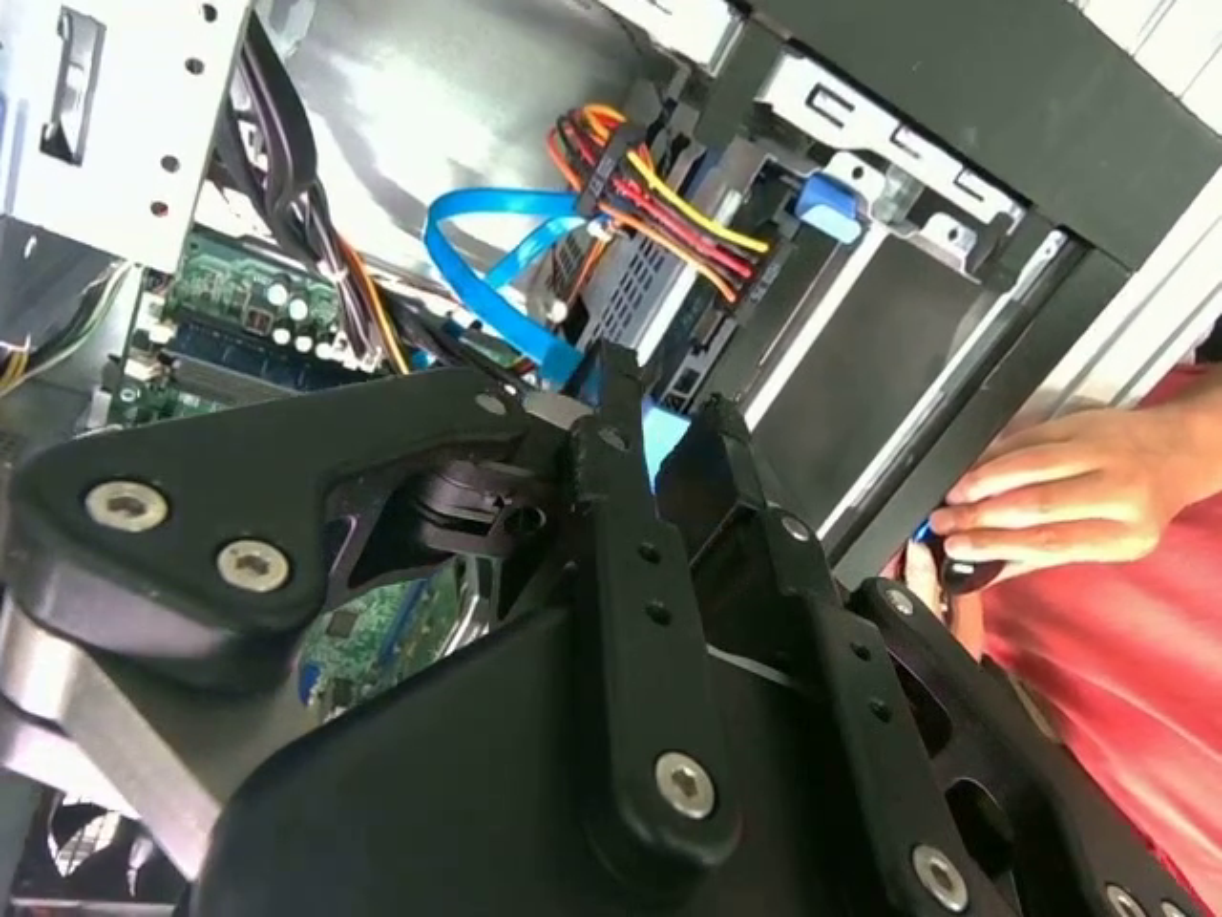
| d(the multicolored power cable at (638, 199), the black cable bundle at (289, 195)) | 0.100 m |
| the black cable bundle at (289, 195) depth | 0.212 m |
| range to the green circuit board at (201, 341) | 0.303 m |
